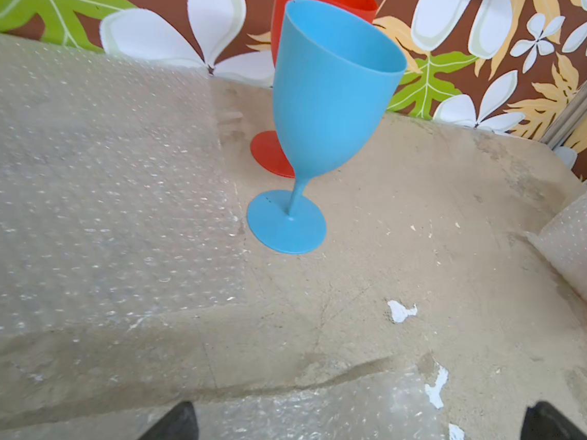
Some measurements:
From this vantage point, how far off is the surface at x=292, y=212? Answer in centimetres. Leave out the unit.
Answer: 33.2
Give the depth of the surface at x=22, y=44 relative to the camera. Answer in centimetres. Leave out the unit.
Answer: 40.1
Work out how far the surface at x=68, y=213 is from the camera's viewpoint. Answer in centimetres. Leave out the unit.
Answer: 28.7
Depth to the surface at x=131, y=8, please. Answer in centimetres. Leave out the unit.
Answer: 44.1
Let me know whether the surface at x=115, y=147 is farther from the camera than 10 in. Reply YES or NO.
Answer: YES
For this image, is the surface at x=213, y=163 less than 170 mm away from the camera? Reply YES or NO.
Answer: NO
